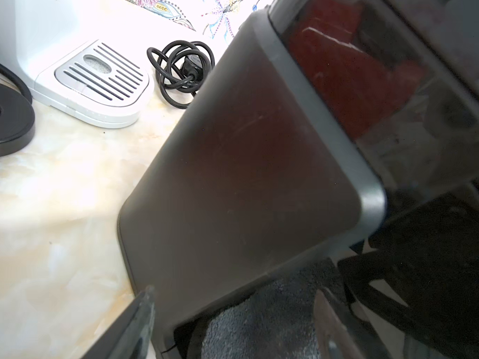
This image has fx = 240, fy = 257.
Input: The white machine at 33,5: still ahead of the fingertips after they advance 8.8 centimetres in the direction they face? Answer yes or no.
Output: Yes.
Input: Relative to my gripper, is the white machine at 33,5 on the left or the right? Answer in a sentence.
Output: Horizontally, the white machine at 33,5 is offset from the gripper to the left.
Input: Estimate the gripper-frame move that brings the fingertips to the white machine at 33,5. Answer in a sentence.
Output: The TCP reaches the white machine at 33,5 after a tool-frame translation of 15.5 centimetres to the left, 11.2 centimetres up and 15.0 centimetres forward.
